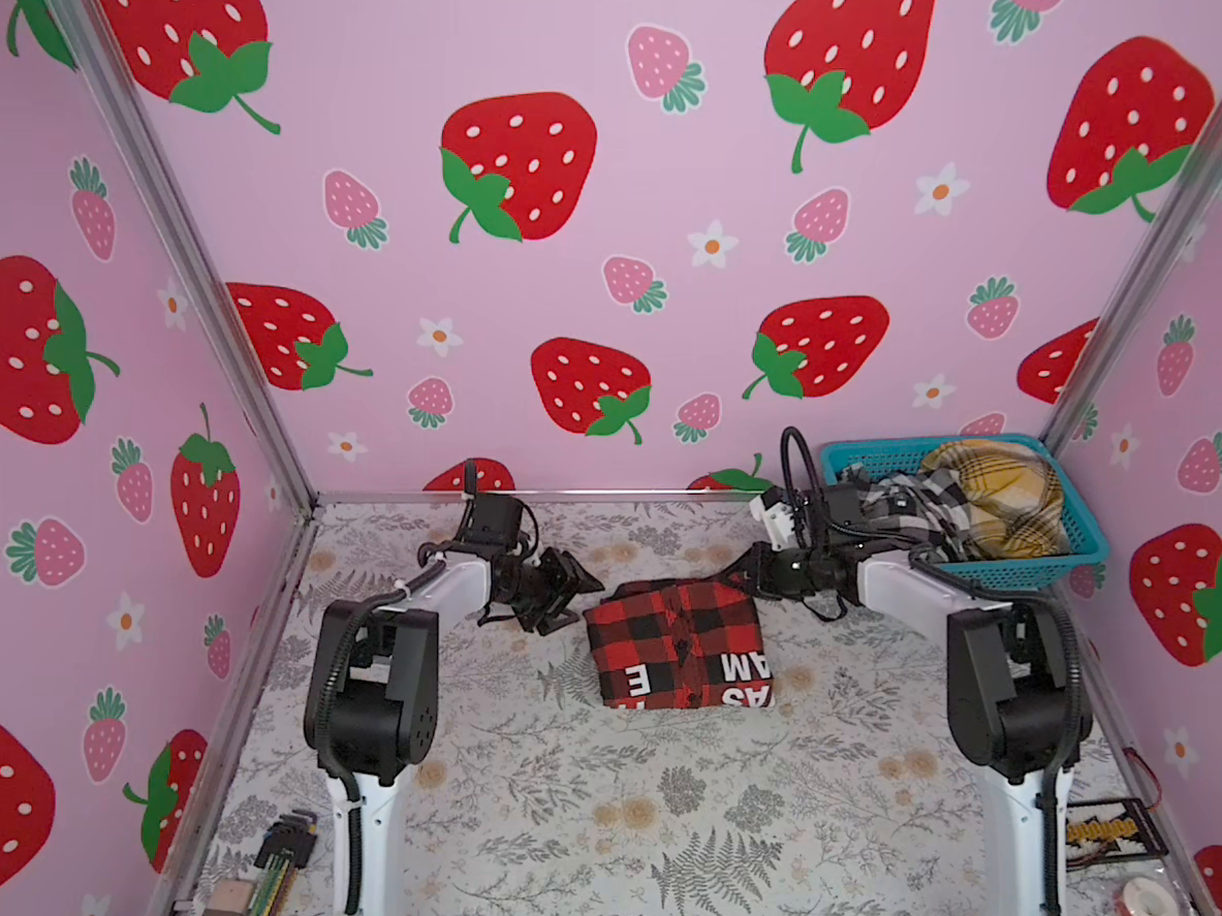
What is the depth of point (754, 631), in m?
1.008
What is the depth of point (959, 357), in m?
1.081
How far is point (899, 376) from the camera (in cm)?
110.4
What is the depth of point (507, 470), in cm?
122.7
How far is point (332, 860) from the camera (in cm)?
63.0
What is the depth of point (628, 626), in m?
0.989
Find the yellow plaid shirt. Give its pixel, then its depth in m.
(1016, 499), 1.086 m
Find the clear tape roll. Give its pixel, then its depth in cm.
(1144, 905), 82.6 cm
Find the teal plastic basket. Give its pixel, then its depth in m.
(1037, 572), 1.064 m
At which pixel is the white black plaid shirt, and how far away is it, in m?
(929, 505), 1.099 m
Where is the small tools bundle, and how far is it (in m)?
(287, 848), 0.853 m
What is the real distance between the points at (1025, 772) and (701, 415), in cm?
70.7
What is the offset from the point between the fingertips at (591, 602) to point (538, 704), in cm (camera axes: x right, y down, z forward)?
-6.8, 13.4, -4.6
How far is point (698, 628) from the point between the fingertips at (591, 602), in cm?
15.8
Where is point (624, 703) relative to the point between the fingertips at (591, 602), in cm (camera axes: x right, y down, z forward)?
4.6, 12.0, -11.3
